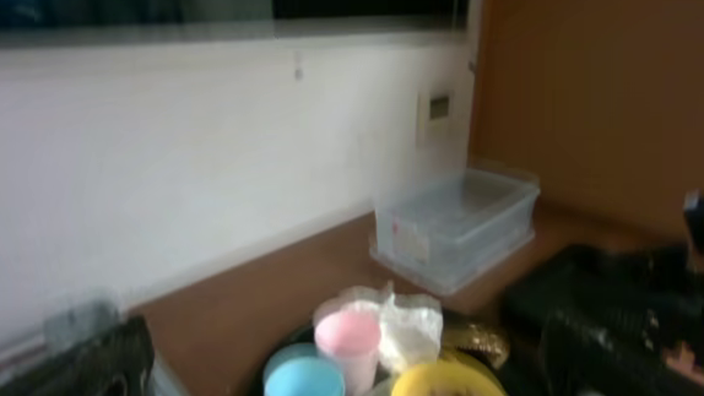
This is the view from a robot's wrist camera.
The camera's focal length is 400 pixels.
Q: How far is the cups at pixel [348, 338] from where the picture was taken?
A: 475 mm
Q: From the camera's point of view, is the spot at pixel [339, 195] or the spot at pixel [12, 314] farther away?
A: The spot at pixel [339, 195]
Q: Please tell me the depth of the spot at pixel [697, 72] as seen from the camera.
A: 736 mm
